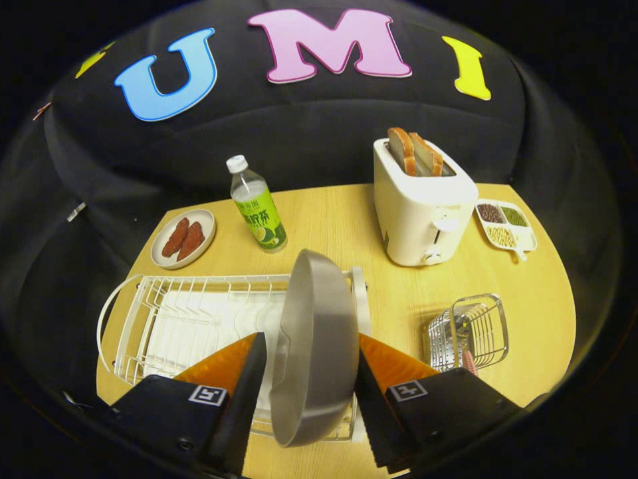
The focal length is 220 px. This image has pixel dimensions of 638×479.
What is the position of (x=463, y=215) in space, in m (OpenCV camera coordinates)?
(0.188, -0.038, 0.236)

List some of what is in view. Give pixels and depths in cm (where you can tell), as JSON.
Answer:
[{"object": "grey plate", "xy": [316, 346], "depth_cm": 8.2}, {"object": "wire basket", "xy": [468, 332]}, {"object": "reddish handle", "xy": [470, 362]}, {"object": "white toaster", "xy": [423, 206], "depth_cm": 23.6}, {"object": "divided dish", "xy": [506, 225]}, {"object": "small plate", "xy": [183, 238], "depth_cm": 45.4}]

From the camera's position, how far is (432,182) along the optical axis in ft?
0.797

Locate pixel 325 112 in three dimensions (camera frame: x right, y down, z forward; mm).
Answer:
(22, -347, 436)

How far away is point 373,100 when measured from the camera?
40.7 centimetres

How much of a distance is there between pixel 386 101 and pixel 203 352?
0.704 m

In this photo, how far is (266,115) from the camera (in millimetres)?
429

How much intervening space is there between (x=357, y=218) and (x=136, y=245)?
890 mm

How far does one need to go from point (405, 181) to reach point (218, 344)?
0.381 metres

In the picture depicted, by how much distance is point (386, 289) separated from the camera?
32.1 centimetres

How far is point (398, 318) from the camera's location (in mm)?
282

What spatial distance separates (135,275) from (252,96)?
1.950 ft

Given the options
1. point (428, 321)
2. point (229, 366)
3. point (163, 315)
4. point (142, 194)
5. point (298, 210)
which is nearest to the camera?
point (229, 366)

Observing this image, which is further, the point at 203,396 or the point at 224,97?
the point at 224,97

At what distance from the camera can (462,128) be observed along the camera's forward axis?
448mm

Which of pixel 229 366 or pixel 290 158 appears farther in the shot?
pixel 290 158

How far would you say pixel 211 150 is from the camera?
1.586 feet

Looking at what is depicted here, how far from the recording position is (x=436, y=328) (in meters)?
0.227
